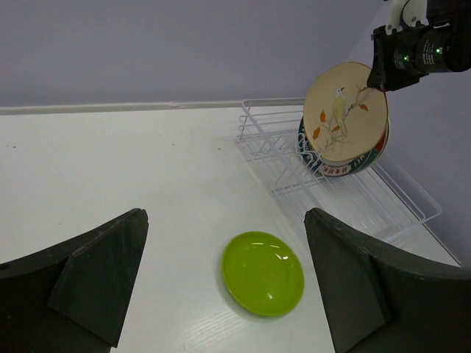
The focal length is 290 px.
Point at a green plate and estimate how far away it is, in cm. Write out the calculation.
Position in the image: (262, 270)
Edge pixels: (230, 241), (295, 306)
Size in the image = sqrt((295 - 230)**2 + (306 - 241)**2) = 92 px
Real size ~ 15.1 cm
Depth = focal length * real size / size in the image = 290 * 15.1 / 92 = 47.6 cm
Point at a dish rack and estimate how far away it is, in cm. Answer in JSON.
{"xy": [378, 200], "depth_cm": 75.3}
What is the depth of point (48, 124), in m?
0.56
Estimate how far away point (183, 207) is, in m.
0.54
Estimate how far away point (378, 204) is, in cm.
74.3
